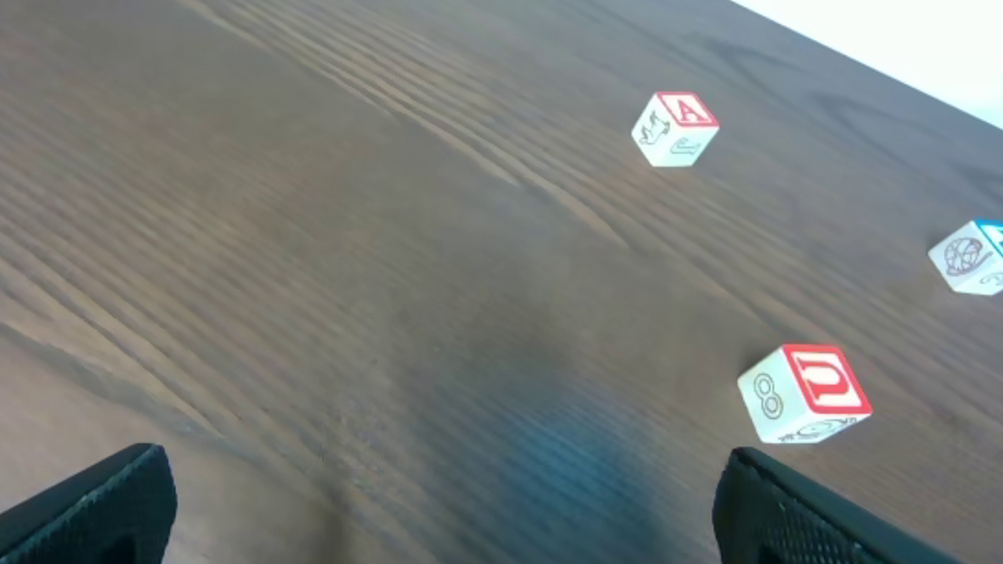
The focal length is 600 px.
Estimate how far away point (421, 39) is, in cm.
36.6
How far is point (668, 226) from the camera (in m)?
0.313
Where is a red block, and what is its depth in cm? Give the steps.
Pixel: (802, 392)
Edges: (751, 419), (850, 367)
Size in pixels = √((850 − 751)² + (419 − 367)²) = 112 px
Actual size ≈ 4.3 cm
Distance = focal length × actual size ÷ size in pixels = 600 × 4.3 ÷ 112 = 23.0 cm
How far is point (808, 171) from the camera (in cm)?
37.6
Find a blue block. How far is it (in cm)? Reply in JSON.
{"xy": [981, 253], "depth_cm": 32.2}
